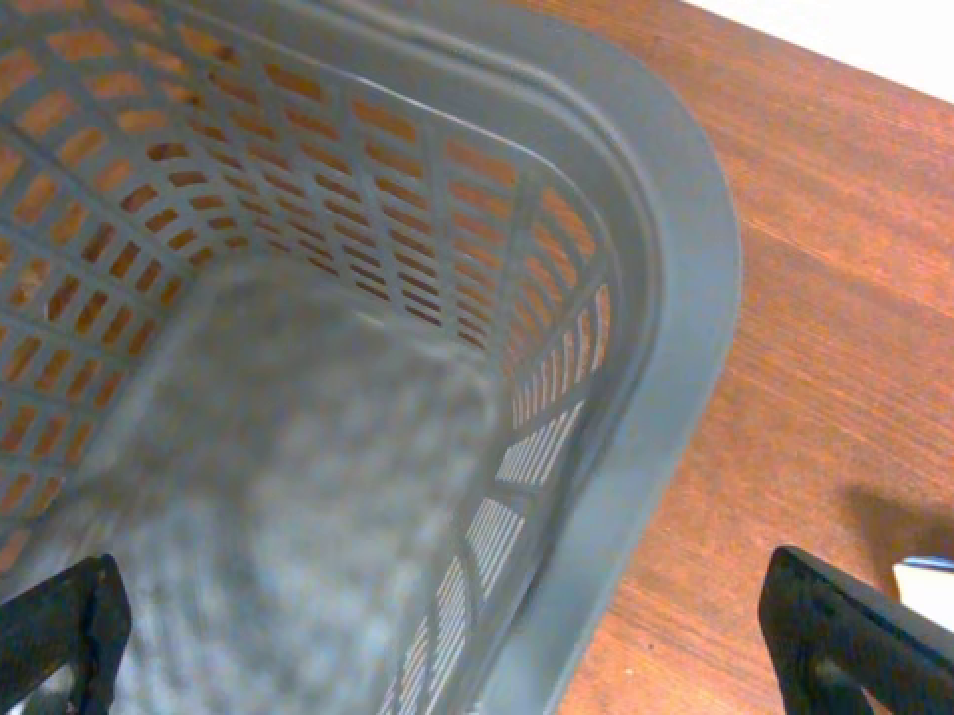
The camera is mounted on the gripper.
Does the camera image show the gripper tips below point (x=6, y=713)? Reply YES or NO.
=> NO
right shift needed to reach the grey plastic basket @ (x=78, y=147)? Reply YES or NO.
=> NO
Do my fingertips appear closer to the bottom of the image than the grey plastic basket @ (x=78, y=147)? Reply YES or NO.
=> YES
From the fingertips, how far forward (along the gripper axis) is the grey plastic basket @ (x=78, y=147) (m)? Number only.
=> 0.242
